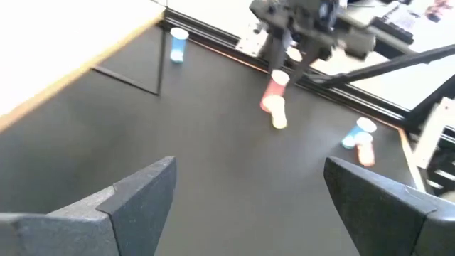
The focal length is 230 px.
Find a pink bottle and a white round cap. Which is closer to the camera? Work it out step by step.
Pink bottle: pixel (280, 77), depth: about 36.5 cm
White round cap: pixel (179, 33), depth: about 43.7 cm
Compare the depths: 36.5 < 43.7
Closer to the camera: pink bottle
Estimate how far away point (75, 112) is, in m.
0.335
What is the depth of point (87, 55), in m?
0.203
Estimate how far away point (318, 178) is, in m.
0.373
